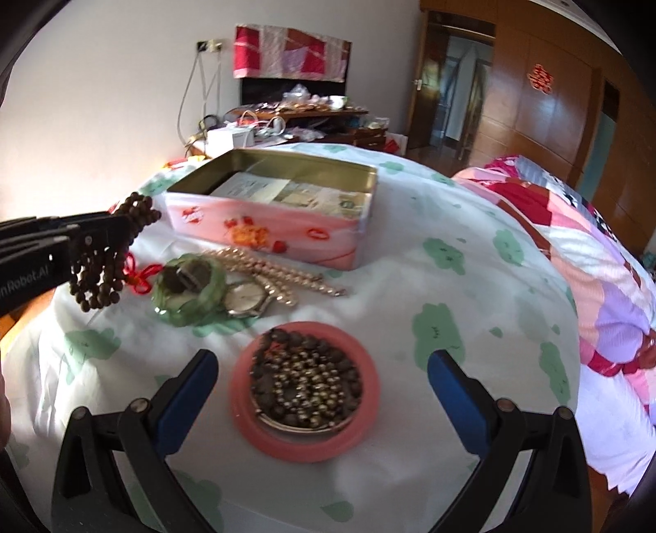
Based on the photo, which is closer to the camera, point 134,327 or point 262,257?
point 134,327

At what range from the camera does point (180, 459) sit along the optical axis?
0.089 metres

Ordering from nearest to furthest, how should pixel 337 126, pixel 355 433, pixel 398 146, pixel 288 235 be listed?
pixel 355 433, pixel 288 235, pixel 337 126, pixel 398 146

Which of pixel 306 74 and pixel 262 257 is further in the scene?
pixel 306 74

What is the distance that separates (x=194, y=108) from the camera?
1055 millimetres

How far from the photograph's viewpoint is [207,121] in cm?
116.6

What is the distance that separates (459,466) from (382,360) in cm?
8.5

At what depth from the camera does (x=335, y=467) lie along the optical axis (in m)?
0.098

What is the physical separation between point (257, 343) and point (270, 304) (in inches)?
1.82

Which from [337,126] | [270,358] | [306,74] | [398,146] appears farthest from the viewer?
[398,146]

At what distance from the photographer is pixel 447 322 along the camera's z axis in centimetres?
17.3

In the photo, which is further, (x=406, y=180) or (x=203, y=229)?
(x=406, y=180)

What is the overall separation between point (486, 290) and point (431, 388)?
12.3 centimetres

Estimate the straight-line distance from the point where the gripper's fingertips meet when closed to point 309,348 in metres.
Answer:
0.008

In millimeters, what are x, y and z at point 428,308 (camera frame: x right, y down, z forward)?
(84, 23, 182)

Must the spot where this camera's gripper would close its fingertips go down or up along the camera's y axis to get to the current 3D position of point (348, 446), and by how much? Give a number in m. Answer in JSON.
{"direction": "down", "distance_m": 0.042}

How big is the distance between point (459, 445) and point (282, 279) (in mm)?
166

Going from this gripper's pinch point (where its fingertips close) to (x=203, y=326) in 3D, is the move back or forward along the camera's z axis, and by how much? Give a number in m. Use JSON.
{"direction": "forward", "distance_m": 0.026}

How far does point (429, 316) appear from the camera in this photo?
6.96 inches

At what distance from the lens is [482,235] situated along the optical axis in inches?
10.60

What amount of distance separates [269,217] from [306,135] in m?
1.320

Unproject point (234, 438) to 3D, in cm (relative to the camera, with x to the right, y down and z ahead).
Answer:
(-4.4, 8.1, 10.5)

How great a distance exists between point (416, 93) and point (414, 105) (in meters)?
0.180

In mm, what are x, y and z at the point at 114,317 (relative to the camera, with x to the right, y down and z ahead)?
(-153, 29, 139)

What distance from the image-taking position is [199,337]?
0.487 feet

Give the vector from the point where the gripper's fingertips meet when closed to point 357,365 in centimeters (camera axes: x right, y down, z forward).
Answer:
(1.9, 1.0, 0.0)

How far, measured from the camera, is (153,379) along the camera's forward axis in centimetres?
11.7
